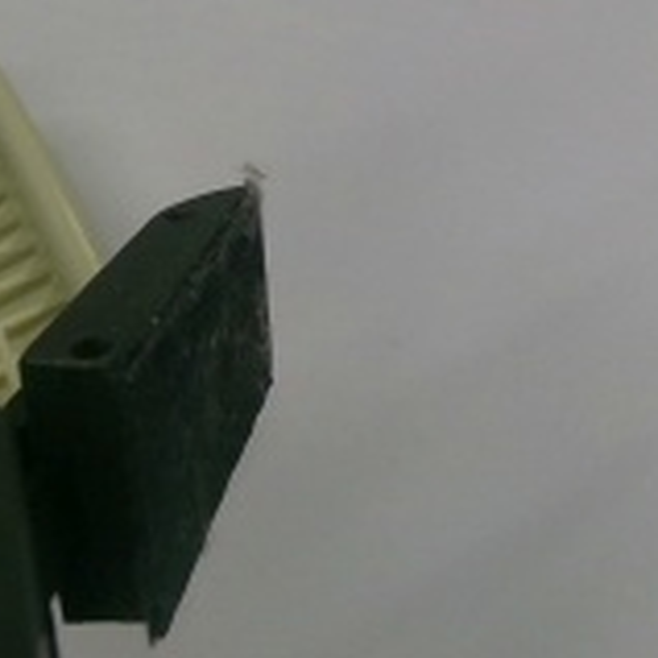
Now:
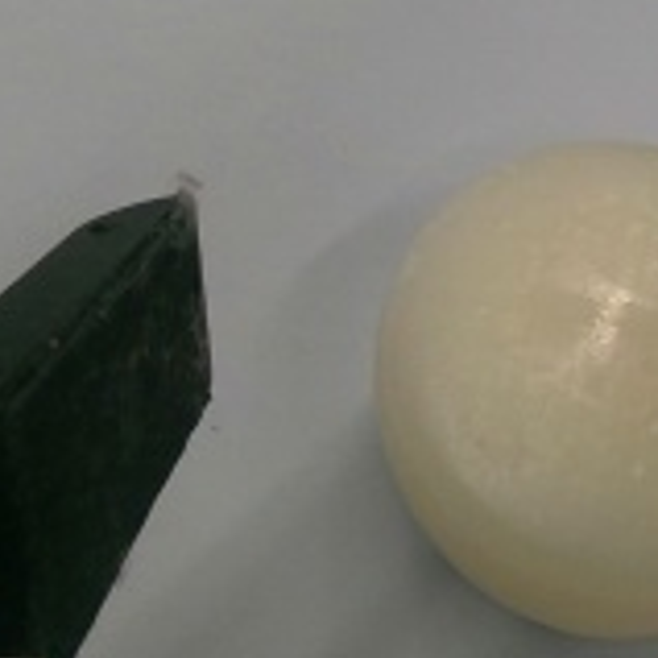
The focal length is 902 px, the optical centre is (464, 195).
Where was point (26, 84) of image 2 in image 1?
[578, 36]
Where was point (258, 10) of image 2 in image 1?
out of view
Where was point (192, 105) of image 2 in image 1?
out of view
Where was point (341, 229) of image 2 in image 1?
out of view
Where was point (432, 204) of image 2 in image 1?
out of view
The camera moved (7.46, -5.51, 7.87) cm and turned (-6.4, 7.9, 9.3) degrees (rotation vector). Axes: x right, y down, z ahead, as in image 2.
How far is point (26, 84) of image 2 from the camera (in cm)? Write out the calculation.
Match in image 1: (578, 36)
Lens distortion: small
Corrected for the turn = (578, 36) rotated by (6.4, -7.9, -9.3) degrees = (419, -76)
Disparity in x = 419 − 26 = 393 px
Pixels from centre = 419 − 464 = -45 px
Depth = (focal length × move right − pixels from centre × move ahead) / disparity = (902 × 7.46 − (-45) × 7.87) / 393 = (6728.92 − (-354.15)) / 393 = 7083.07 / 393 = 18.0 cm
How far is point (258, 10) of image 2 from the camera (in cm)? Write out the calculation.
Match in image 1: out of view, so can't triangulate
Depth by eye ≈ 19.0 cm
